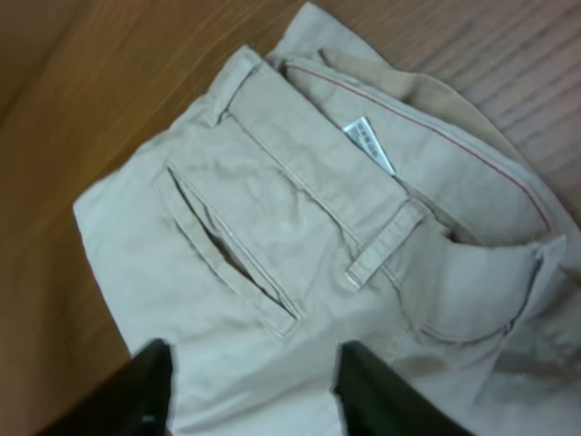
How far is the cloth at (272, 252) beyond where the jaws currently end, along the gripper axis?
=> Around 14.1 centimetres
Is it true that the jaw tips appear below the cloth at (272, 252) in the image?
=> Yes
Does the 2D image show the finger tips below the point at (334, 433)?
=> No
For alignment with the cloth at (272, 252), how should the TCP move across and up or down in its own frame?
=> 1.1 centimetres to the right, 5.0 centimetres down
